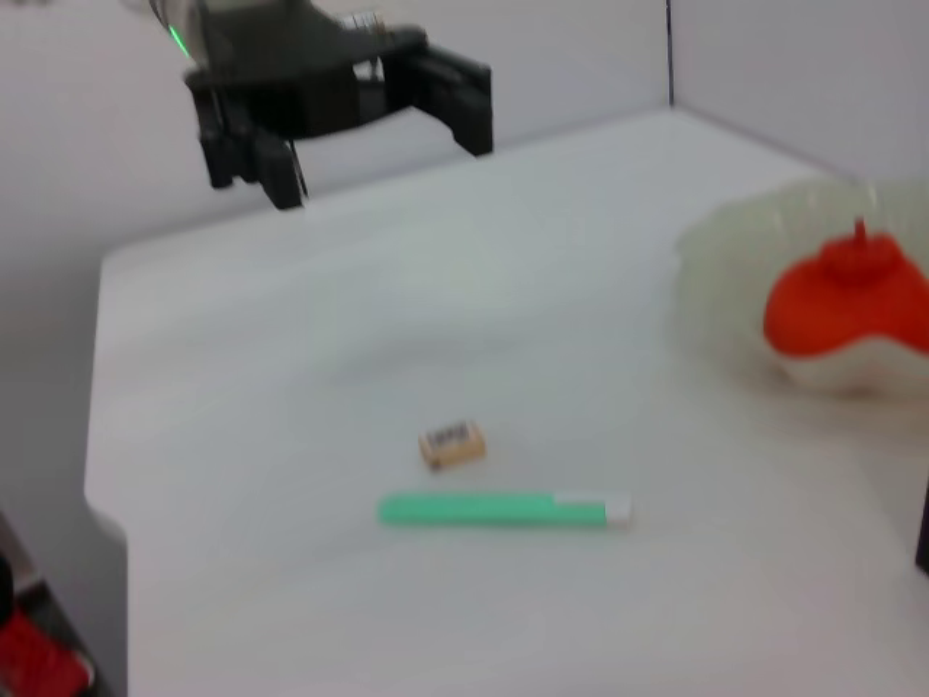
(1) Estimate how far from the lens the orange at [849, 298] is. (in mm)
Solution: It's roughly 459 mm from the lens.
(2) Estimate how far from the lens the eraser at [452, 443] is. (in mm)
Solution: It's roughly 469 mm from the lens.
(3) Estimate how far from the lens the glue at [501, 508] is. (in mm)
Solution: It's roughly 427 mm from the lens.
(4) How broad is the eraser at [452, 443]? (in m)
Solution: 0.021 m
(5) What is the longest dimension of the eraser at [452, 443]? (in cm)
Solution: It comes to about 3.6 cm.
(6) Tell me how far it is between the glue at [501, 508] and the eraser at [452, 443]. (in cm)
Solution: Estimated: 5.7 cm.
